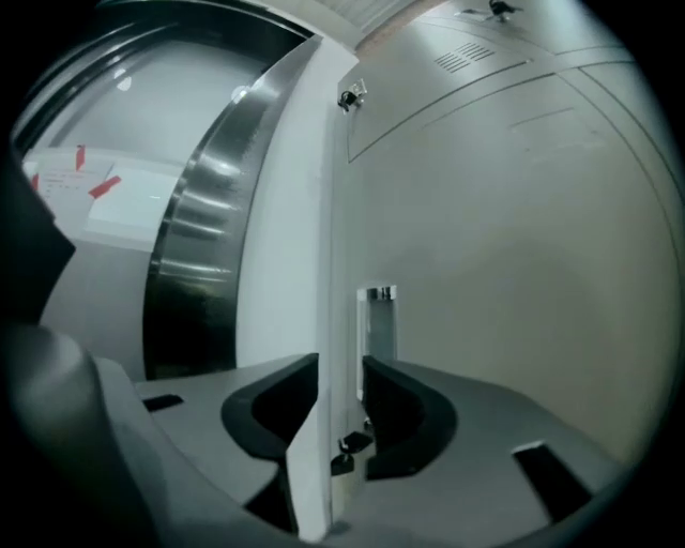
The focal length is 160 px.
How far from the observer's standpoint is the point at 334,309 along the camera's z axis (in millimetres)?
182

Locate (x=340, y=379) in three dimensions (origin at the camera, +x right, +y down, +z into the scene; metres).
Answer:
(-0.003, 0.116, 0.157)

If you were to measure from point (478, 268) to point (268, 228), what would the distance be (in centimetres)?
20.3

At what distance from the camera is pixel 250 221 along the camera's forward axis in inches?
6.38

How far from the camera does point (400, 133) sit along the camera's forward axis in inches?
5.41

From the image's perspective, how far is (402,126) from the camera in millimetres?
135

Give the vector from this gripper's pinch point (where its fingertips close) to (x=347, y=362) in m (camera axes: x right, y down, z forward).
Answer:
(0.011, 0.040, 0.049)

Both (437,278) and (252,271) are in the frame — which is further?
(252,271)

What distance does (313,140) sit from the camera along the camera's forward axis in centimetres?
24.8

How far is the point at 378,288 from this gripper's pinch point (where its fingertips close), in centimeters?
6.4

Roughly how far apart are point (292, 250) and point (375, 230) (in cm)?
10.6

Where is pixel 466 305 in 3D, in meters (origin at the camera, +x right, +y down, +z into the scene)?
(0.076, 0.020, 0.085)

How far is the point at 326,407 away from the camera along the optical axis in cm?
16.8

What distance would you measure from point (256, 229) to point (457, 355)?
21.5 centimetres

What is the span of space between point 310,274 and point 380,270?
100 millimetres

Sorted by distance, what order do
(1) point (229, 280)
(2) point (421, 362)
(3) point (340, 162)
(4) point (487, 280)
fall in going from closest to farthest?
1. (4) point (487, 280)
2. (2) point (421, 362)
3. (1) point (229, 280)
4. (3) point (340, 162)

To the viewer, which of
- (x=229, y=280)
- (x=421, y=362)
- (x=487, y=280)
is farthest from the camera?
(x=229, y=280)

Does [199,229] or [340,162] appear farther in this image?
[340,162]

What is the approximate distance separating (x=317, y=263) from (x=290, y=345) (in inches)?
4.24

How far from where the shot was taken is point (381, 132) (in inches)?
6.27

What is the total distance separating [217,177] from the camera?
0.13 metres

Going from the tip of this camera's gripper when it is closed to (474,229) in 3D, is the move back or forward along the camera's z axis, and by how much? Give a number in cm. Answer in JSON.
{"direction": "back", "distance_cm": 2.1}

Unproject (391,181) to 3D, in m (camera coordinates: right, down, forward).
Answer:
(0.047, -0.090, 0.142)

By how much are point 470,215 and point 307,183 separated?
219 millimetres

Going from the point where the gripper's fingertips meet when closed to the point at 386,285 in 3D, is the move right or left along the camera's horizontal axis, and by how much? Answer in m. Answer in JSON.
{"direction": "right", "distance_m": 0.044}

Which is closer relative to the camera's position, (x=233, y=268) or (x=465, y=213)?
(x=465, y=213)

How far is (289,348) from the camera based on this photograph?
170 mm
